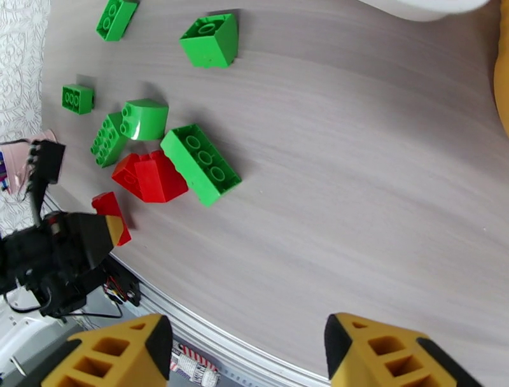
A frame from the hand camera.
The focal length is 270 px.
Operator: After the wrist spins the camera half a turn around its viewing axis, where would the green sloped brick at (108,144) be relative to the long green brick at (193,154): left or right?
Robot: right
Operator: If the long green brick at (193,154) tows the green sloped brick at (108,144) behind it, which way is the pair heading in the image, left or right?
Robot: right
